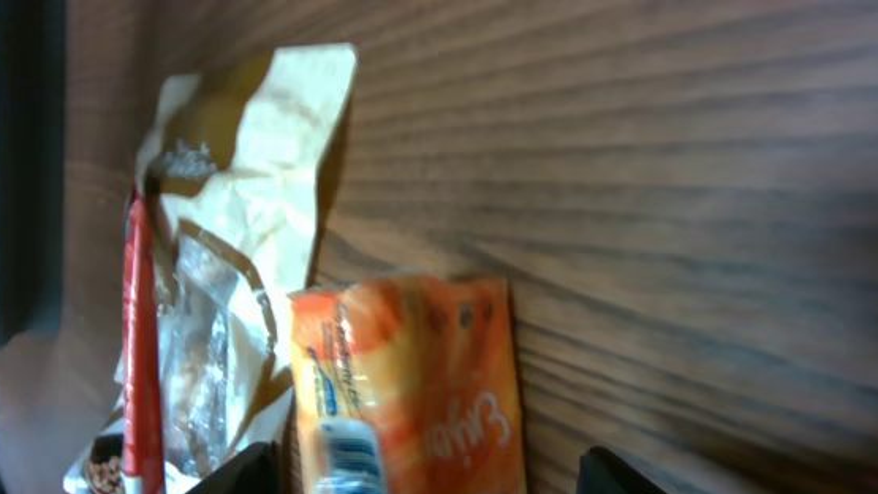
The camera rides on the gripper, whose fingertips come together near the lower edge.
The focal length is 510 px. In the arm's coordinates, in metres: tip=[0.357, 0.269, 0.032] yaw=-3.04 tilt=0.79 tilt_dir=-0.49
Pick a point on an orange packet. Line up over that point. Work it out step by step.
Orange packet: pixel (401, 342)
Going straight down, the gripper lands at: (441, 467)
Error right in the image ≈ -0.004 m
Error up in the image ≈ 0.024 m
Image right, in the arm's axes = (cos(yaw), sin(yaw)) = (cos(-3.04), sin(-3.04)) = (-0.995, -0.101)
Image up, in the arm's axes = (-sin(yaw), cos(yaw)) = (0.101, -0.995)
Move = error right · image right + error up · image up = -0.004 · (-0.995, -0.101) + 0.024 · (0.101, -0.995) = (0.006, -0.023) m
New position = tip + move = (0.357, 0.269) + (0.006, -0.023) = (0.363, 0.246) m
Distance to move = √(0.006² + (-0.023)²) = 0.024 m
Lined up before the move (within 0.02 m)? 0.024 ≥ 0.02, so no
